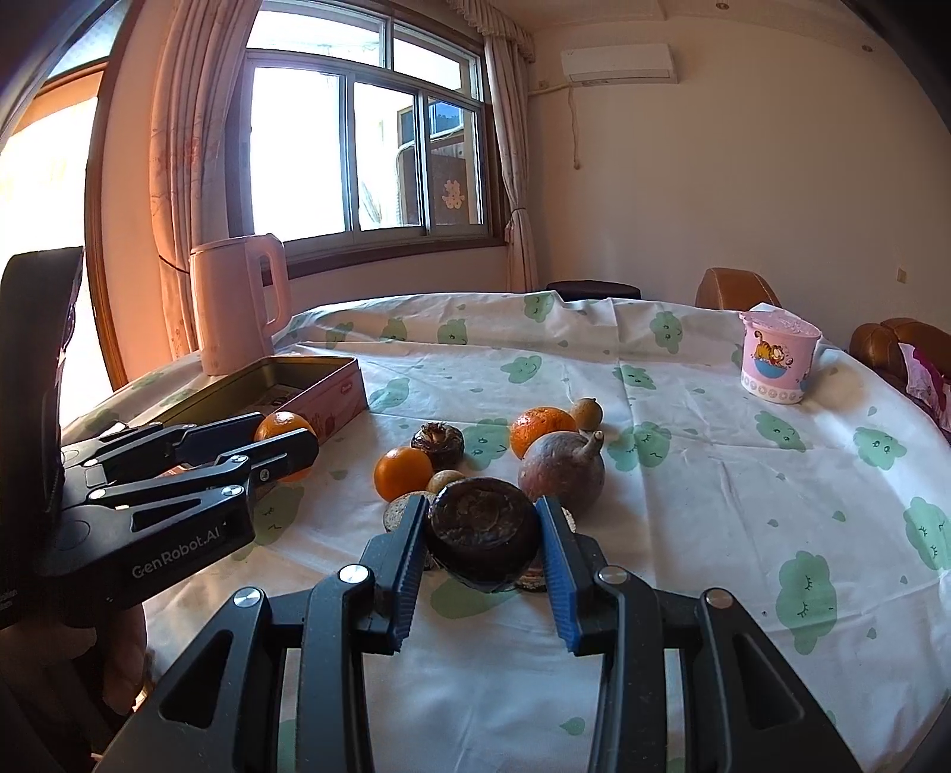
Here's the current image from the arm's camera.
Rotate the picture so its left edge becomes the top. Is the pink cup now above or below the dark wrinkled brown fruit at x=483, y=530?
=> below
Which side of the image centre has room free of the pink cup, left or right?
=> left
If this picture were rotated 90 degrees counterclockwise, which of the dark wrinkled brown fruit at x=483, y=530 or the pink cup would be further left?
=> the pink cup
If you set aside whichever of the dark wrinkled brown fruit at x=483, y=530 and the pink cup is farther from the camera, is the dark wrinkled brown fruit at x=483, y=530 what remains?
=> yes
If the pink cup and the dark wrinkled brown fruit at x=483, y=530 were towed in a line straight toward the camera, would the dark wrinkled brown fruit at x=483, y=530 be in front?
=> yes
